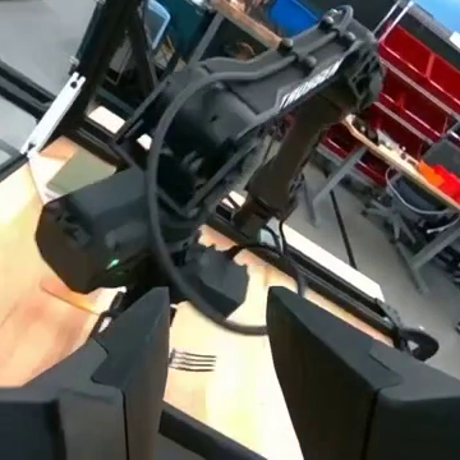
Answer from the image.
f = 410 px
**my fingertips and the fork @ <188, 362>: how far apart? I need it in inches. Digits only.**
15.4

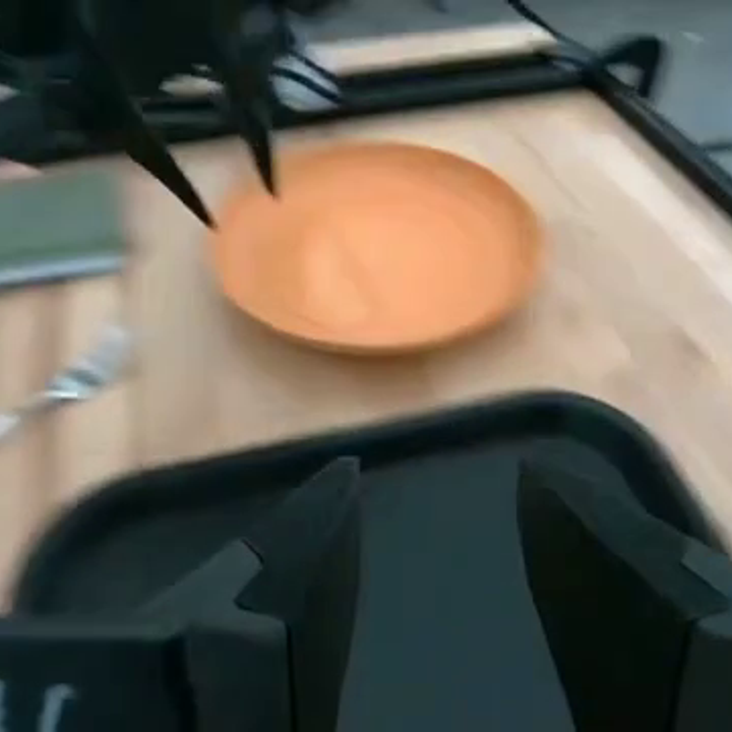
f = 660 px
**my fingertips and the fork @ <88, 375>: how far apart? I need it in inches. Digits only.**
14.6

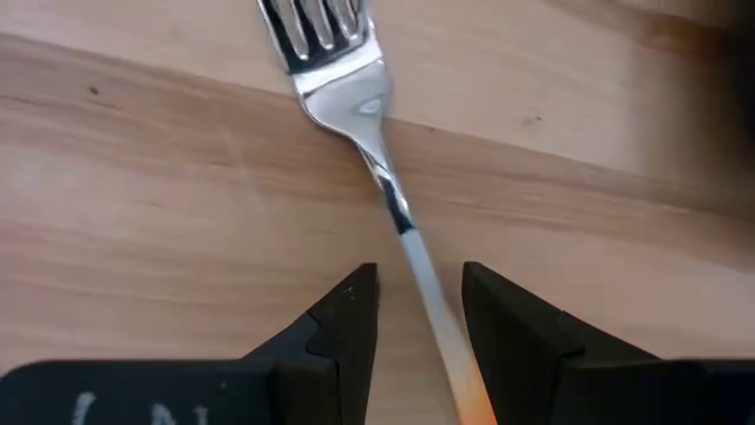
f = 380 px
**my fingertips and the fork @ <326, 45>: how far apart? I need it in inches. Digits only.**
2.8

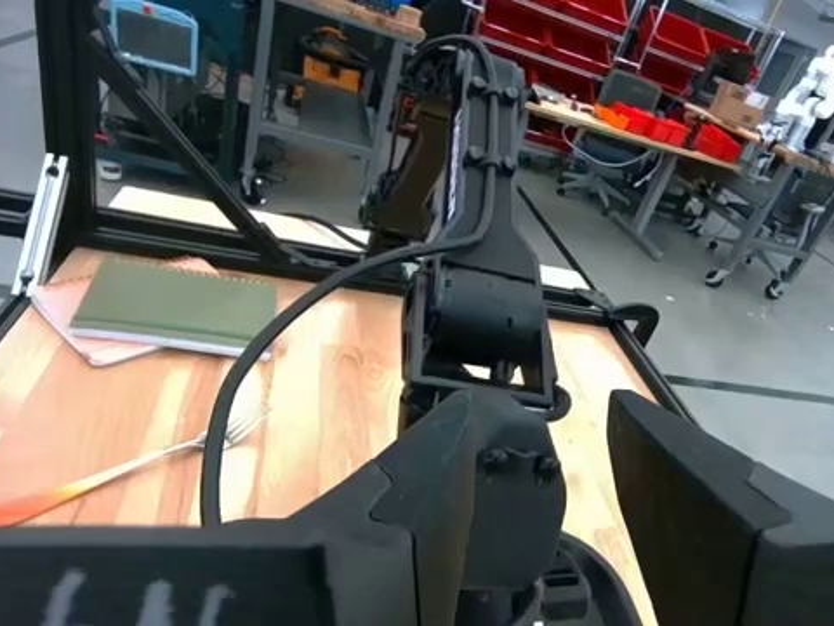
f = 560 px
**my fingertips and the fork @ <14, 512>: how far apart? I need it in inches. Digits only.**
17.1

